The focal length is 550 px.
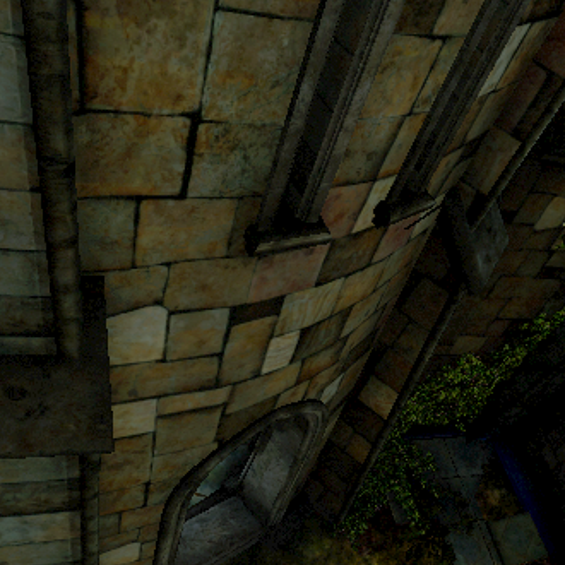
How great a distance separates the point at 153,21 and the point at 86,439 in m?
2.05

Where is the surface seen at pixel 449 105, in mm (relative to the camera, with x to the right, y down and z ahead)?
(1017, -1052, 3398)

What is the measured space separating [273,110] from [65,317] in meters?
1.38

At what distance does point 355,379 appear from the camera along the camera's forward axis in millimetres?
6420

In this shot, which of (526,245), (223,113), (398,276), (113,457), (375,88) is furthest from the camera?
(526,245)

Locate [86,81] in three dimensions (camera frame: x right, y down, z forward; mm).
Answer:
(-748, -759, 2234)

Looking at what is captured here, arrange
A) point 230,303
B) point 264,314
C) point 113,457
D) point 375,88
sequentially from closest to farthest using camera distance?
point 375,88
point 230,303
point 264,314
point 113,457

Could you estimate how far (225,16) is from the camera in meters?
2.23

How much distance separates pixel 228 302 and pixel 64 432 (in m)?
1.23

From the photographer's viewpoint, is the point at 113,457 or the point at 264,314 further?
the point at 113,457

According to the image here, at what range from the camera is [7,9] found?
171 centimetres

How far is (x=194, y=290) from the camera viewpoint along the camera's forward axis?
132 inches

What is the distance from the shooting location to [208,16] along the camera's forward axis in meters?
2.21

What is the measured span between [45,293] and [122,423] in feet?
5.81

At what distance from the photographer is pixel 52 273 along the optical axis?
8.05ft

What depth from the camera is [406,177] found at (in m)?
3.52

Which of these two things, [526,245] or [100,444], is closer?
[100,444]

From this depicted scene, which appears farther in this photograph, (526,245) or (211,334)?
(526,245)

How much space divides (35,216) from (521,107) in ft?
11.5

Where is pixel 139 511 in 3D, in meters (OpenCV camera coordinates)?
(-1.36, 2.20, 5.09)

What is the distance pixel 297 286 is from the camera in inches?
149

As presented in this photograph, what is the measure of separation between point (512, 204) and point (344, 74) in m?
4.98

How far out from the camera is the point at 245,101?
2528mm
